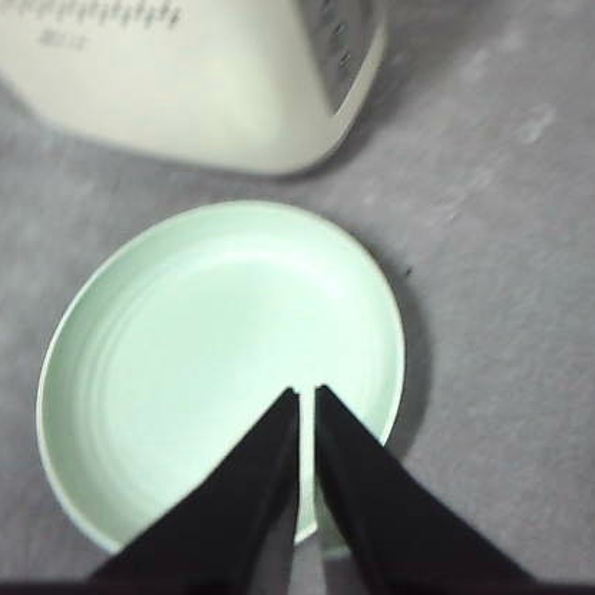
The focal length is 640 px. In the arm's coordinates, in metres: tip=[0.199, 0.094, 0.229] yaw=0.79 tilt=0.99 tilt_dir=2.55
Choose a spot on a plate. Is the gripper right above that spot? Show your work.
Plate: pixel (215, 351)
Where the gripper would land: (430, 569)
Offset right in the picture ≈ -0.106 m
Offset up in the picture ≈ 0.112 m
Picture right, in the arm's axes = (cos(yaw), sin(yaw)) = (cos(0.79), sin(0.79)) = (0.704, 0.710)
Picture up, in the arm's axes = (-sin(yaw), cos(yaw)) = (-0.710, 0.704)
Move = offset right × picture right + offset up × picture up = -0.106 × (0.704, 0.710) + 0.112 × (-0.710, 0.704) = (-0.154, 0.004) m
New position = tip + move = (0.199, 0.094) + (-0.154, 0.004) = (0.045, 0.098) m
Length of the move = √((-0.154)² + 0.004²) = 0.154 m
Lined up (within 0.02 m)? 0.154 ≥ 0.02, so no
